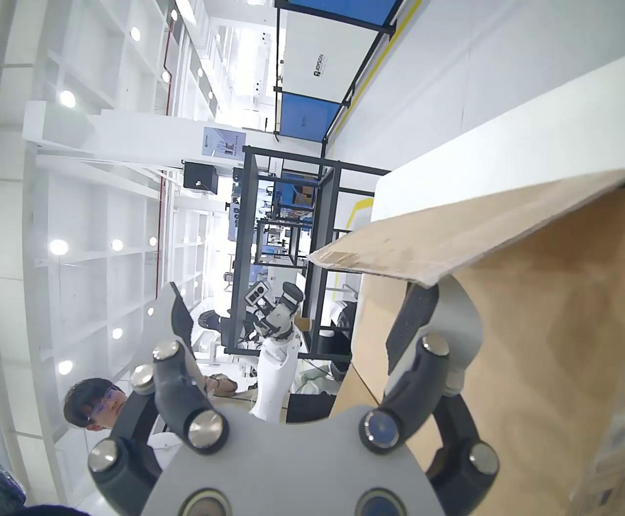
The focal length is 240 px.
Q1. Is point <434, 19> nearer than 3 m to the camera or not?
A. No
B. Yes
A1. B

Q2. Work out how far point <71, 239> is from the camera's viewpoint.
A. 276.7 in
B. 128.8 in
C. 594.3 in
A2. B

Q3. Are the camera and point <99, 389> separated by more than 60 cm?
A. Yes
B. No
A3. A

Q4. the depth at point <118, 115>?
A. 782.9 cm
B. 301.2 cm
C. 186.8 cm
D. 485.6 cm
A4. B

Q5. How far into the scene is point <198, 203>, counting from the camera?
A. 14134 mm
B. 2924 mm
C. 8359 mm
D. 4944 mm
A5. D

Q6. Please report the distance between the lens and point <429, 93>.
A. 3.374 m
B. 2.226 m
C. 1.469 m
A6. C

